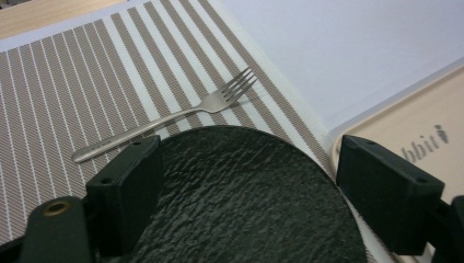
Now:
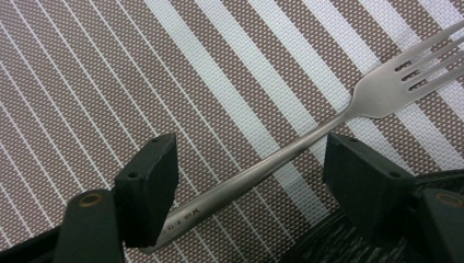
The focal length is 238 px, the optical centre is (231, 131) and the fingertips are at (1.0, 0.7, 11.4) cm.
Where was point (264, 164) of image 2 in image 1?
[151, 125]
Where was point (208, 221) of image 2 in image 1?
[115, 150]
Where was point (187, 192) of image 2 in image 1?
[108, 132]
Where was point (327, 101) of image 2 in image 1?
[189, 101]
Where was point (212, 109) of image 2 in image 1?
[132, 94]
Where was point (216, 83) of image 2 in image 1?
[136, 84]
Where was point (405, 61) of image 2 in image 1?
[225, 88]
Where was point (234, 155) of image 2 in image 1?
[137, 118]
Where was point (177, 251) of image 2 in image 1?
[93, 165]
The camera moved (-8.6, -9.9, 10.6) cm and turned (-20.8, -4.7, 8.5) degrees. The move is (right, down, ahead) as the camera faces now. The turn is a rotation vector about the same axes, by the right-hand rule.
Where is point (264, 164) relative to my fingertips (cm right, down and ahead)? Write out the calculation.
In image 1: (151, 125)
Lens distortion: small
With the camera's turn undone = (151, 125) rotated by (20.8, 4.7, -8.5) degrees = (161, 47)
Disparity in y = 47 - 164 = -117 px
Pixels from centre = 47 - 131 = -84 px
Depth = (focal length * move down - pixels from centre * move ahead) / disparity = (238 * (-9.9) - (-84) * 10.6) / (-117) = (-2356.2 - (-890.4)) / (-117) = -1465.8 / (-117) = 12.5 cm
Right of the camera = (x - centre x) * depth / focal length = (264 - 231) * 12.5 / 238 = 1.7 cm
Down from the camera = (y - centre y) * depth / focal length = (164 - 131) * 12.5 / 238 = 1.7 cm
Offset = (right, down, depth) - fingertips = (1.7, 1.7, 12.5) - (1.0, 0.7, 11.4) = (0.7, 1.0, 1.1) cm
Would the fingertips close on that exact spot? maybe
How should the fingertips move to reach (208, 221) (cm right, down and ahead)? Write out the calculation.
In image 1: (115, 150)
Lens distortion: small
With the camera's turn undone = (115, 150) rotated by (20.8, 4.7, -8.5) degrees = (133, 79)
Disparity in y = 79 - 221 = -142 px
Pixels from centre = 79 - 131 = -52 px
Depth = (focal length * move down - pixels from centre * move ahead) / disparity = (238 * (-9.9) - (-52) * 10.6) / (-142) = (-2356.2 - (-551.2)) / (-142) = -1805 / (-142) = 12.7 cm
Right of the camera = (x - centre x) * depth / focal length = (208 - 231) * 12.7 / 238 = -1.2 cm
Down from the camera = (y - centre y) * depth / focal length = (221 - 131) * 12.7 / 238 = 4.8 cm
Offset = (right, down, depth) - fingertips = (-1.2, 4.8, 12.7) - (1.0, 0.7, 11.4) = (-2.2, 4.1, 1.3) cm
Would the fingertips close on that exact spot? no
